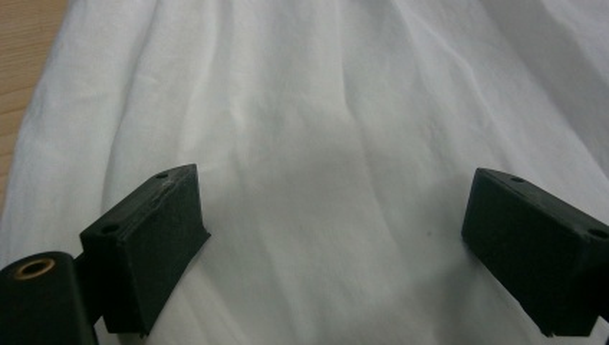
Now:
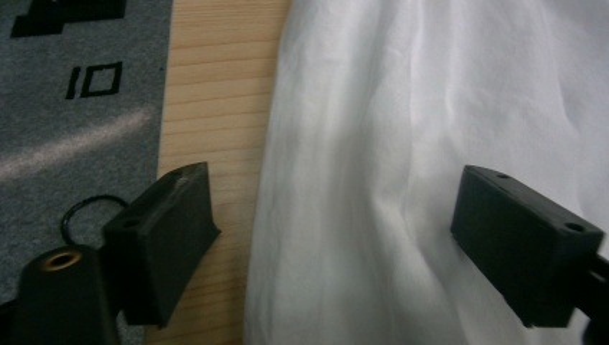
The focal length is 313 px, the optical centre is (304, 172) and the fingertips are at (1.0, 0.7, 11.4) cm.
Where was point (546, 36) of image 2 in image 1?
[332, 23]
